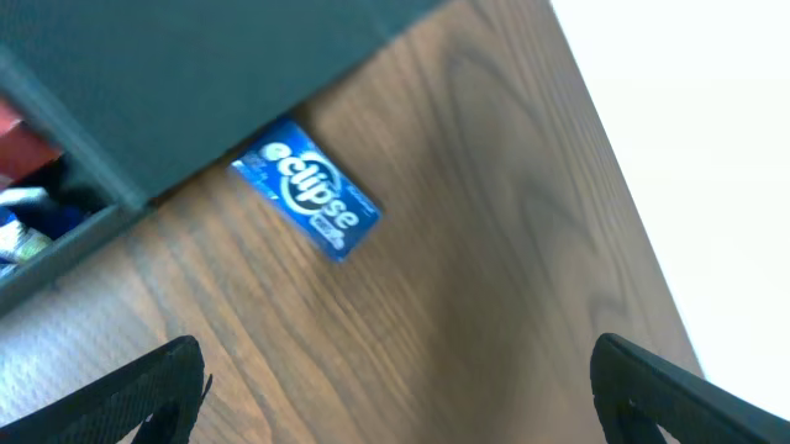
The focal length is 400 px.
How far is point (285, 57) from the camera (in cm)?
19.2
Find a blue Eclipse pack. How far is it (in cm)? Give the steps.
Location: (284, 164)
Edges: (259, 140), (359, 240)
Apparent size = √((359 − 259)² + (240 − 140)²) = 141 px
True size ≈ 7.5 cm
Depth = focal length × true size / apparent size = 400 × 7.5 / 141 = 21.3 cm
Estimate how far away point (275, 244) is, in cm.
22.9
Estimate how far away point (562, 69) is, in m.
0.33
